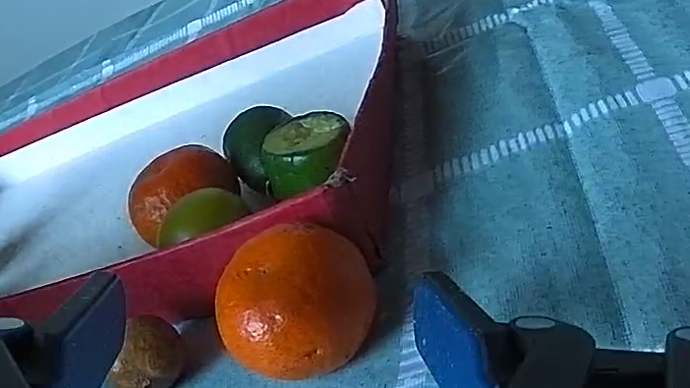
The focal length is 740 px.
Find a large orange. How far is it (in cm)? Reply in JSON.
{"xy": [297, 292], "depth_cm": 18.5}
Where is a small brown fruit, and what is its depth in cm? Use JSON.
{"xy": [149, 363], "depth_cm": 21.6}
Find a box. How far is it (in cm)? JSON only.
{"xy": [34, 194], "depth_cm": 43.9}
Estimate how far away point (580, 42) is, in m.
0.271
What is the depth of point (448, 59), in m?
0.321
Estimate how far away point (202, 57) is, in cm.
41.4
